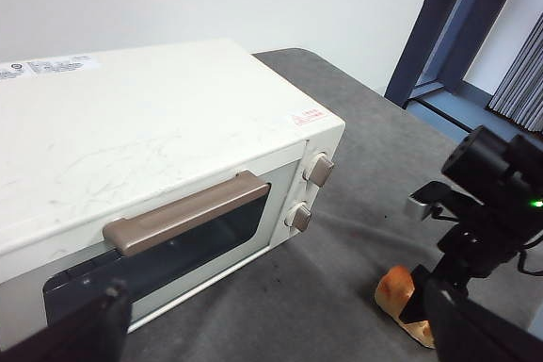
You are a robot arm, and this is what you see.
Query: how far till the fingertips are even with the bread at (396,291)
Report lengths in cm. Digits only.
Result: 34.1
Query: With respect to the gripper, is the bread at (396,291) located on the left or on the right?
Result: right
